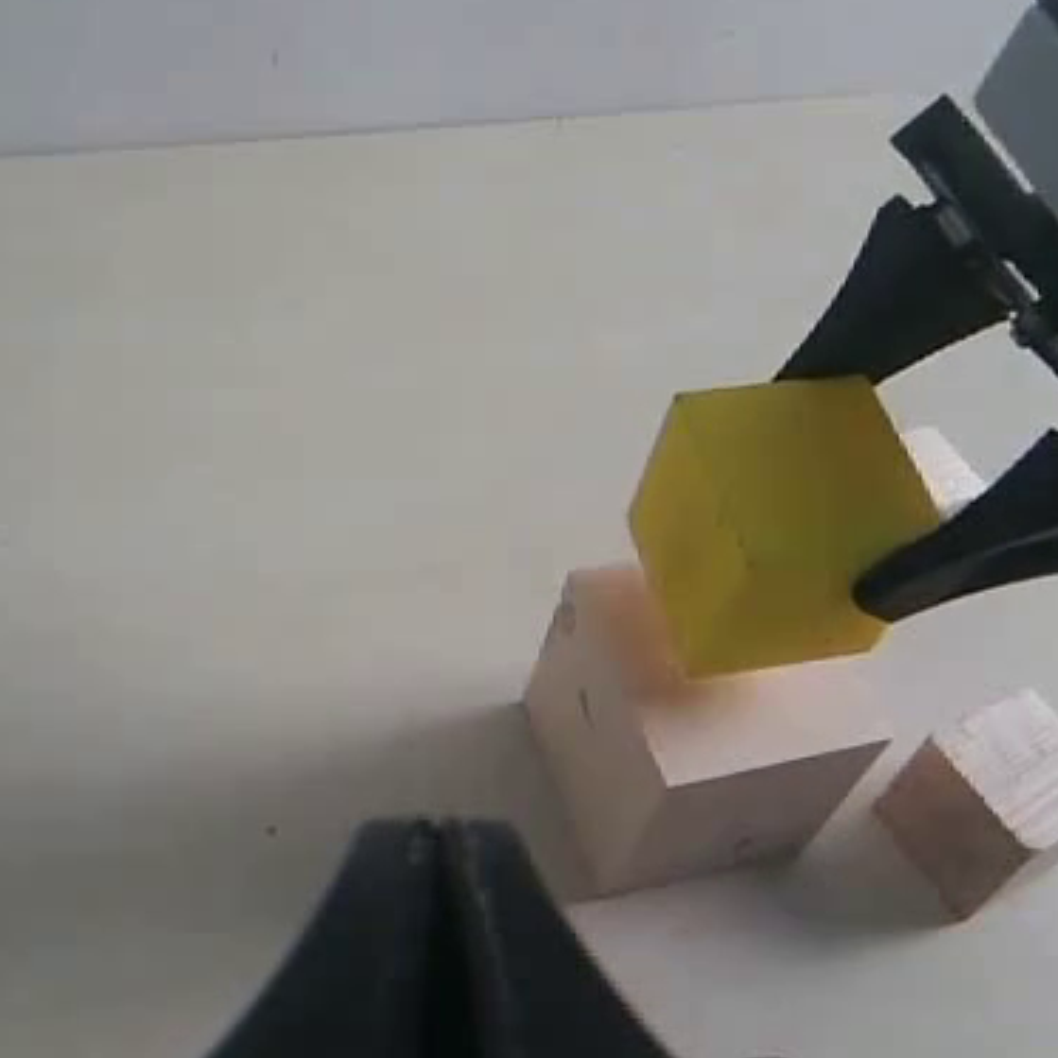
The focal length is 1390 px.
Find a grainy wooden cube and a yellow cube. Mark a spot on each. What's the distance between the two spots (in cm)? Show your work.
Grainy wooden cube: at (687, 778), depth ≈ 40.5 cm
Yellow cube: at (775, 489), depth ≈ 36.9 cm
Offset in the image plane ≈ 8.4 cm
Depth offset = 40.5 − 36.9 = 3.6 cm
Total distance = √(offset in the image plane² + depth offset²) = √(8.4² + 3.6²) = 9.1 cm
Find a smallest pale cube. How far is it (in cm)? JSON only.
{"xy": [1002, 792], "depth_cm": 45.6}
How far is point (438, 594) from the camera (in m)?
0.532
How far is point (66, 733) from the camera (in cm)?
47.2
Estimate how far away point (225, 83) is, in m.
0.659
